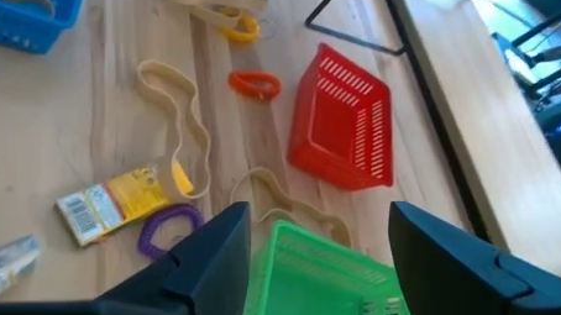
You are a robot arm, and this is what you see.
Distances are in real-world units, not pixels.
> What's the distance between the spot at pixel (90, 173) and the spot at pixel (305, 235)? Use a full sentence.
As the crow flies, the spot at pixel (90, 173) to the spot at pixel (305, 235) is 17.5 cm.
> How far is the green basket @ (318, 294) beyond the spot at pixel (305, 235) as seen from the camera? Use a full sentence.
Relative to the spot at pixel (305, 235), the green basket @ (318, 294) is further back by 5.0 cm.
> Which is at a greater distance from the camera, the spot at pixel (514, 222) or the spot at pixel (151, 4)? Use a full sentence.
Looking at the spot at pixel (514, 222) and the spot at pixel (151, 4), the one further back is the spot at pixel (151, 4).
